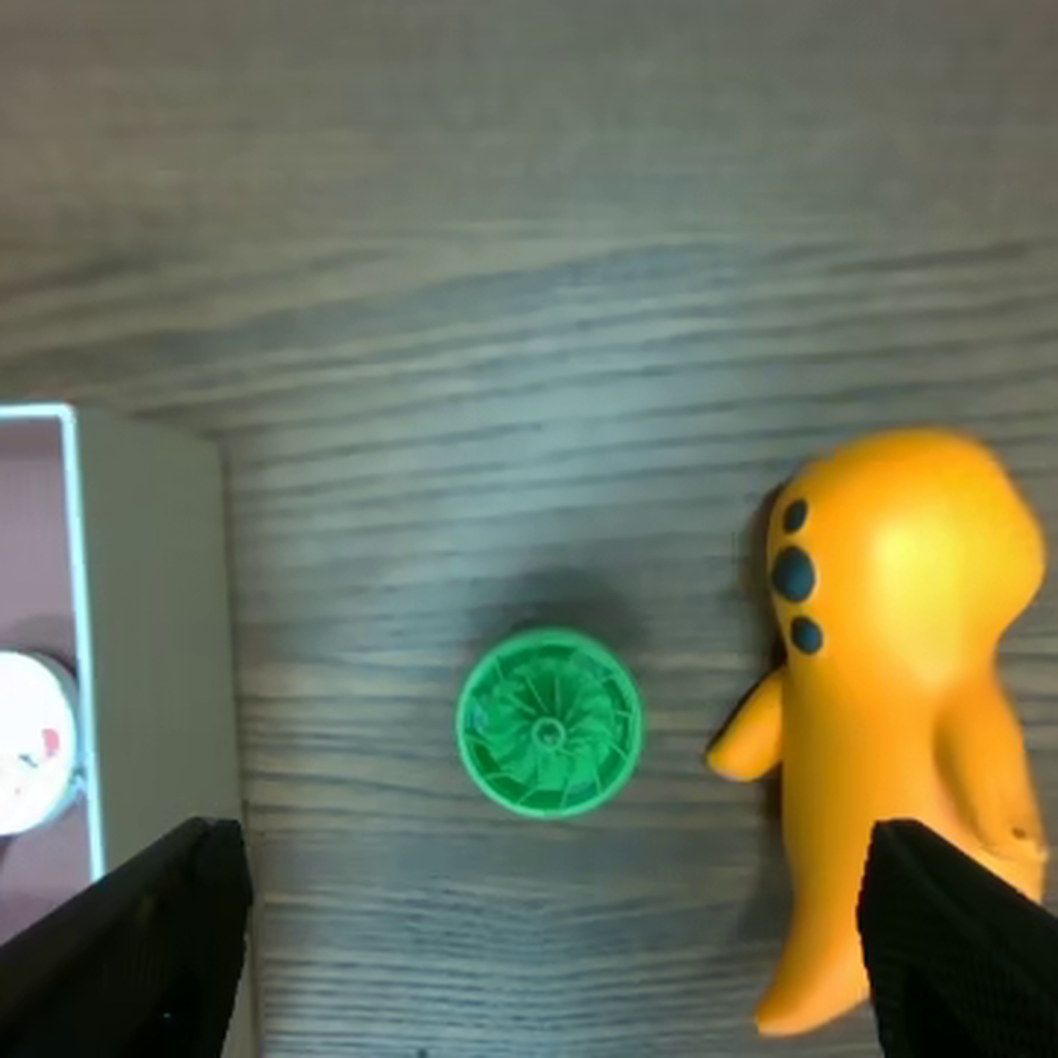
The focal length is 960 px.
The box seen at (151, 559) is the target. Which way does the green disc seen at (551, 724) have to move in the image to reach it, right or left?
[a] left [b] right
a
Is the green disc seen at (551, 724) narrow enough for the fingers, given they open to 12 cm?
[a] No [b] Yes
b
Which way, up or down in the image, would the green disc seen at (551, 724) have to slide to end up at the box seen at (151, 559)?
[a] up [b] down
a
